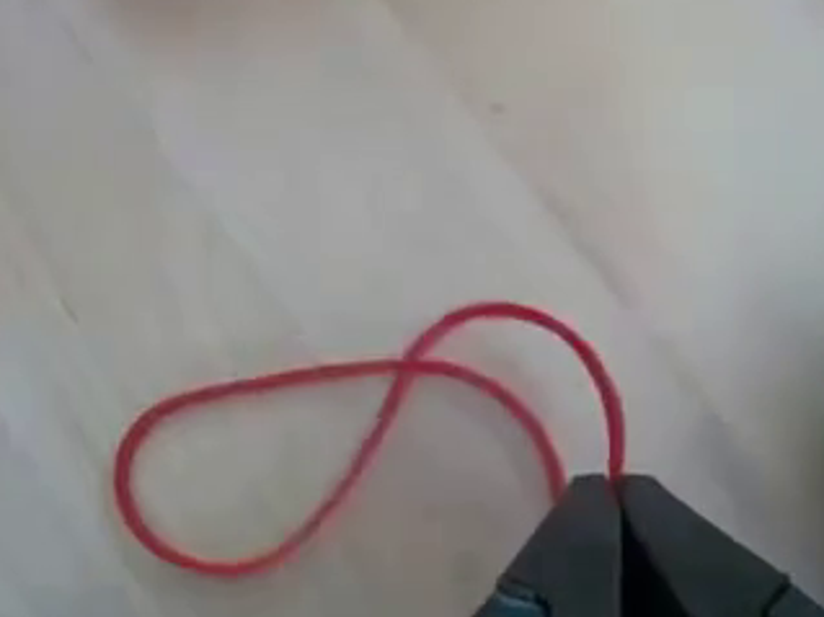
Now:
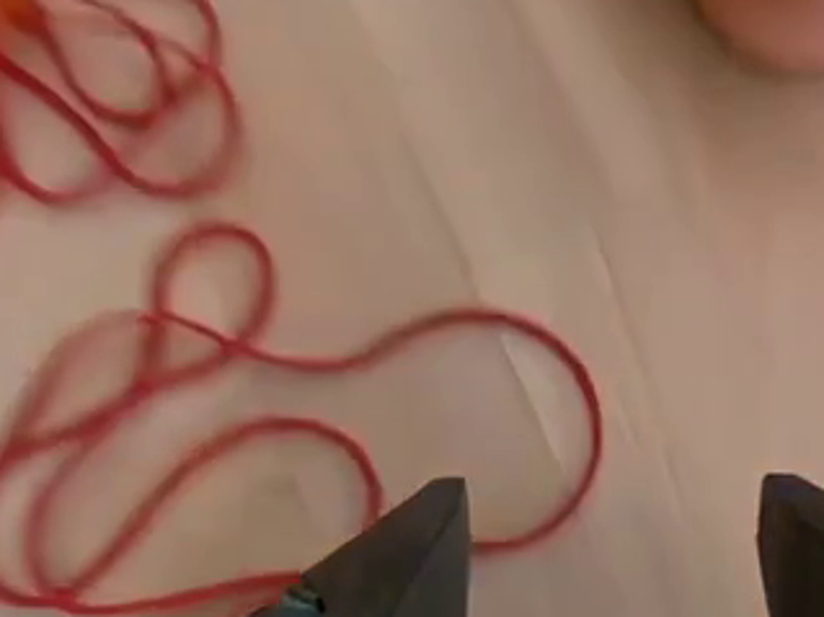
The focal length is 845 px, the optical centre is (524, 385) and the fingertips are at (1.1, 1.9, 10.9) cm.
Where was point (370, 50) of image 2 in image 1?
out of view
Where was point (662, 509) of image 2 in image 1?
[67, 360]
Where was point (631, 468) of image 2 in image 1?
[19, 314]
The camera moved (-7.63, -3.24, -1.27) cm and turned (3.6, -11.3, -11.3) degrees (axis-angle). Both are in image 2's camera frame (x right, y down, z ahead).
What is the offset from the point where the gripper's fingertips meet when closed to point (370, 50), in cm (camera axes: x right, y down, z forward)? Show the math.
In image 1: out of view, so can't triangulate
Depth ≈ 18.6 cm
Right of the camera = (x - centre x) × depth / focal length = (370 - 524) × 18.6 / 845 = -3.4 cm
Down from the camera = (y - centre y) × depth / focal length = (50 - 385) × 18.6 / 845 = -7.4 cm
Offset = (right, down, depth) - fingertips = (-3.4, -7.4, 18.6) - (1.1, 1.9, 10.9) = (-4.5, -9.3, 7.7) cm
Would the fingertips close on that exact spot? no
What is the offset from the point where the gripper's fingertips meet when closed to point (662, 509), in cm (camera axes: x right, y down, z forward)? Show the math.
In image 1: (67, 360)
Lens distortion: small
With the camera's turn undone = (67, 360) rotated by (-3.6, 11.3, 11.3) degrees = (271, 347)
Disparity in x = 271 - 662 = -391 px
Pixels from centre = 271 - 524 = -253 px
Depth = (focal length × move right - pixels from centre × move ahead) / disparity = (845 × (-7.63) - (-253) × (-1.27)) / (-391) = (-6447.35 - 321.31) / (-391) = -6768.66 / (-391) = 17.3 cm
Right of the camera = (x - centre x) × depth / focal length = (662 - 524) × 17.3 / 845 = 2.8 cm
Down from the camera = (y - centre y) × depth / focal length = (509 - 385) × 17.3 / 845 = 2.5 cm
Offset = (right, down, depth) - fingertips = (2.8, 2.5, 17.3) - (1.1, 1.9, 10.9) = (1.7, 0.6, 6.4) cm
Would the fingertips close on that exact spot? no
